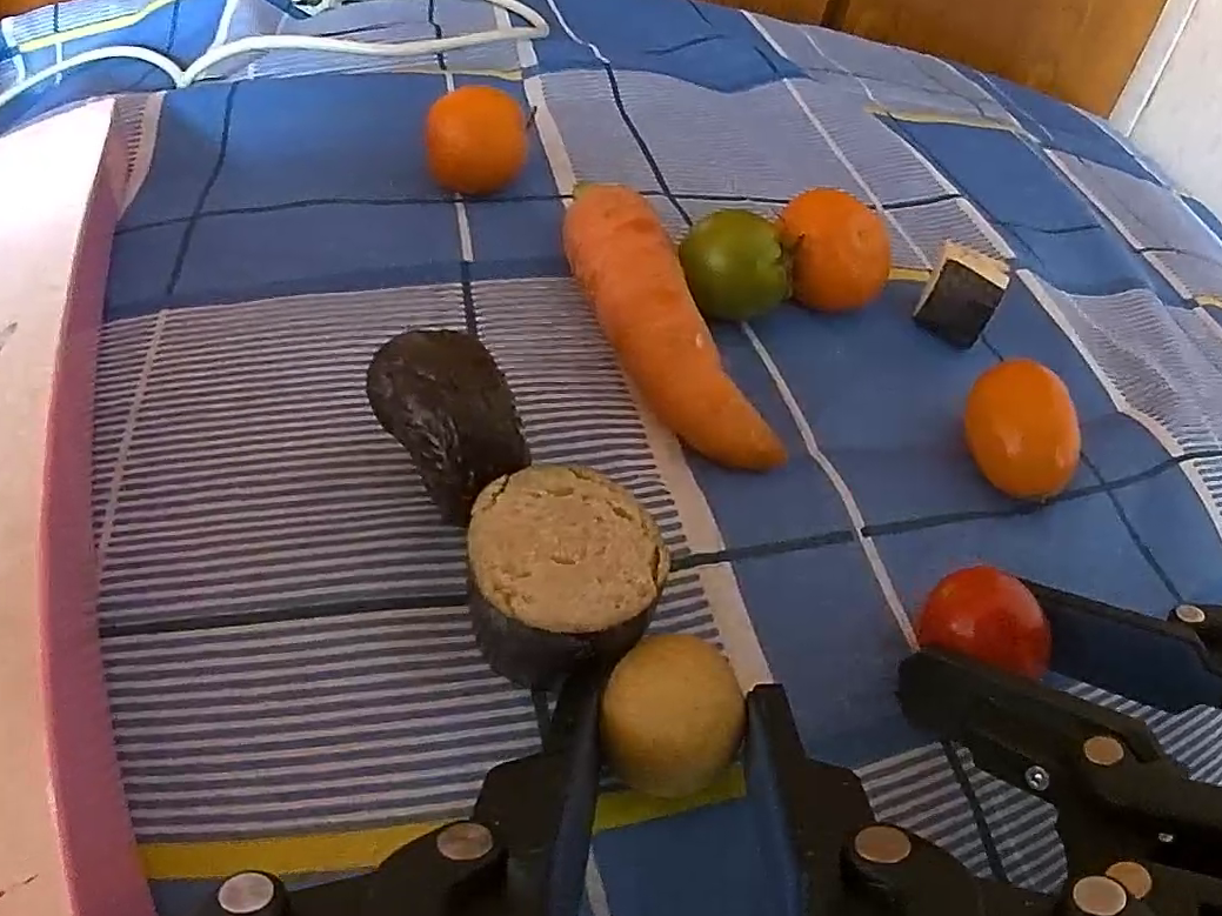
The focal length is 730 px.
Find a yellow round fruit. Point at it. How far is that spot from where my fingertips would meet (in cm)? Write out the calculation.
Where the fingertips would meet: pixel (666, 702), depth ~ 13.1 cm
Yellow round fruit: pixel (670, 711), depth ~ 10.7 cm
Forward = object depth - fingertip depth = 10.7 - 13.1 = -2.4 cm
Right of the fingertips ~ 0.1 cm
Down from the fingertips ~ -0.5 cm
Straight-line distance = sqrt(forward**2 + right**2 + down**2) = sqrt((-2.4)**2 + 0.1**2 + (-0.5)**2) = 2.5 cm
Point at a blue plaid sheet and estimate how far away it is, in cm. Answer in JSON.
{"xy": [298, 246], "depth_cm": 19.2}
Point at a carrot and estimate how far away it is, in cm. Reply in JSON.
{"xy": [661, 329], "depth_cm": 17.1}
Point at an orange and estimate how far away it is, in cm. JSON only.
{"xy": [836, 249], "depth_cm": 20.0}
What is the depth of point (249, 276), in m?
0.180
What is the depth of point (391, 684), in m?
0.122
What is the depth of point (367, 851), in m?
0.103
